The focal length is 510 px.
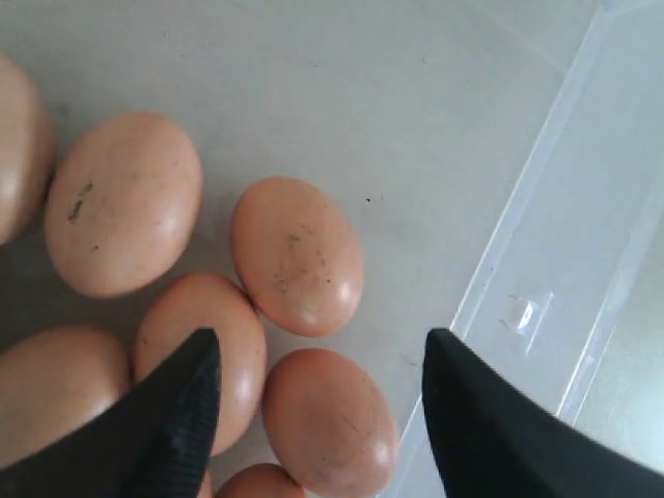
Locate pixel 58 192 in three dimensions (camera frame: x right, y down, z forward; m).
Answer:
(-0.076, -0.010, 0.144)

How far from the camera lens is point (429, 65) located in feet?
0.738

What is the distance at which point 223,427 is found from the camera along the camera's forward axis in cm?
15.5

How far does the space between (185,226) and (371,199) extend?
9.0 cm

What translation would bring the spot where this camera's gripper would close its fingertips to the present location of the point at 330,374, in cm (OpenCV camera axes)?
(0.0, 1.8, 5.4)

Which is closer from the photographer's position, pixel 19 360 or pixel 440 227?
pixel 19 360

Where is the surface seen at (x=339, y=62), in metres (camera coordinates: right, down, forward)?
(0.004, -0.068, 0.210)

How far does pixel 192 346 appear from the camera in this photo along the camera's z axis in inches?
4.17

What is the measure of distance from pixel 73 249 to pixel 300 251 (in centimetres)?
6.4

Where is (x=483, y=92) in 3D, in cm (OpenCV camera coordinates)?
(7.0, -6.2, 23.6)

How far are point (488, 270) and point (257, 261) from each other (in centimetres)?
12.8

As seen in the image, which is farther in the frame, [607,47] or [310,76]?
[607,47]

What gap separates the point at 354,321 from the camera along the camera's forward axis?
219 mm

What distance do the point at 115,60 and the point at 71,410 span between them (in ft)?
0.379

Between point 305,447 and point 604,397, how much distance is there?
0.189 m

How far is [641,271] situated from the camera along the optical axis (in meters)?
0.278

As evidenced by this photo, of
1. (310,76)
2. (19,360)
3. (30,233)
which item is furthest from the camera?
(310,76)

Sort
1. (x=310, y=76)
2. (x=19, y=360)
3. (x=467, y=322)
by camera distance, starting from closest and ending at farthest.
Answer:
(x=19, y=360) → (x=310, y=76) → (x=467, y=322)

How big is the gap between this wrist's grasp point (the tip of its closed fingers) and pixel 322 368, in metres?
0.057

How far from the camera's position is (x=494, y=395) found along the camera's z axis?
0.090m

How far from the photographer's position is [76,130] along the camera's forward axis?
0.178 m

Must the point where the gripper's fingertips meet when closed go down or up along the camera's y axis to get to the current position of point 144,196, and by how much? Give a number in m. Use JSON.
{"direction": "up", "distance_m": 0.041}

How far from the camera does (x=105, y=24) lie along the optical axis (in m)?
0.179

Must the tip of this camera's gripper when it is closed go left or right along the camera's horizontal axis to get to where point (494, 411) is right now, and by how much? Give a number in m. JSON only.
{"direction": "right", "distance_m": 0.027}

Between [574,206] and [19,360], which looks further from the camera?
[574,206]

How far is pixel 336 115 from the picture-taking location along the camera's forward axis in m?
0.211

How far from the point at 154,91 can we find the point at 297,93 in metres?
0.054
